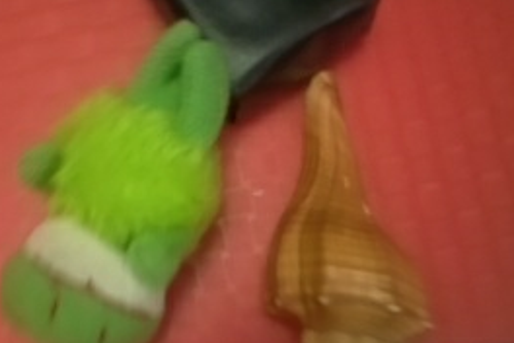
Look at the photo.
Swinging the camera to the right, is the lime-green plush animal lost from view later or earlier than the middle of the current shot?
earlier
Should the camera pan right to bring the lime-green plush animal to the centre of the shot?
no
